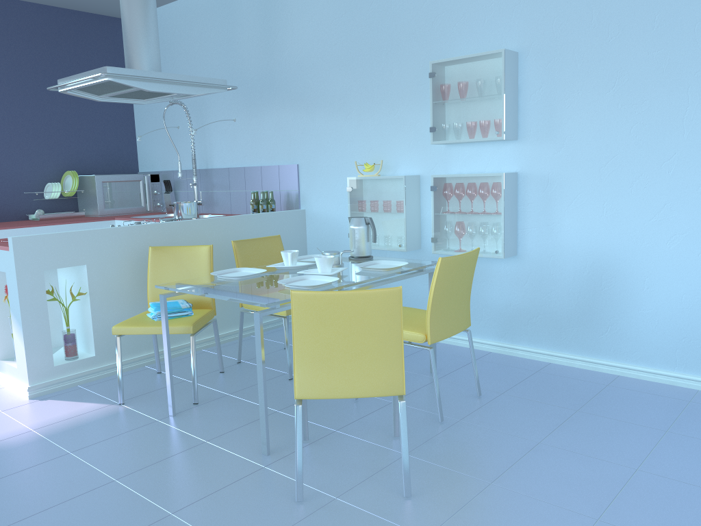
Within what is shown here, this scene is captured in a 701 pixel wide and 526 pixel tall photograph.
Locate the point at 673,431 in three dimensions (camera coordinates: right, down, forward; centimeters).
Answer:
(127, 66, 239)

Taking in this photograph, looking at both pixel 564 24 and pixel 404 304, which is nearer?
pixel 564 24

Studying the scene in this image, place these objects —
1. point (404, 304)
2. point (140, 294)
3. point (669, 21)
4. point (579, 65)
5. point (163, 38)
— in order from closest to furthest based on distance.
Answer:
point (669, 21)
point (579, 65)
point (140, 294)
point (404, 304)
point (163, 38)

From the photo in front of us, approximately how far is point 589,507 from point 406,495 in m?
0.56

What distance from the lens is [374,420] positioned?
2598mm

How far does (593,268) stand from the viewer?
3068mm

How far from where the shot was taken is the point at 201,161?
5083mm

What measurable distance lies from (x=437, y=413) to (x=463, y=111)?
1.60 meters

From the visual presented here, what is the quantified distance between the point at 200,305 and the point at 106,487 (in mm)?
1216

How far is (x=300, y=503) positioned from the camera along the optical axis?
196 cm

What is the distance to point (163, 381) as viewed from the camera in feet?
10.5

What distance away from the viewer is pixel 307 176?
169 inches

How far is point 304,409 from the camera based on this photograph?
7.80 ft

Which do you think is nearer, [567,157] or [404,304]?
[567,157]

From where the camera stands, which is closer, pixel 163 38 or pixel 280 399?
pixel 280 399

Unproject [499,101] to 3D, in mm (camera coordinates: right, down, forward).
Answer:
(763, -829, 3109)

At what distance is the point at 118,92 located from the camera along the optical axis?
3.58 m

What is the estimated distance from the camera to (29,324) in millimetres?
2974

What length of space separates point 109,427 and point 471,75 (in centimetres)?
245

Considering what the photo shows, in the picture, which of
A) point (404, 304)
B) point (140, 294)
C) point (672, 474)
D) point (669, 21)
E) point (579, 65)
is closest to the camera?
point (672, 474)

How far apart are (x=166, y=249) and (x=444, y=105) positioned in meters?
1.69

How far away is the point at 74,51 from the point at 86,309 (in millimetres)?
3009

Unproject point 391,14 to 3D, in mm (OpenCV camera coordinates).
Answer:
(249, -1498, 3654)
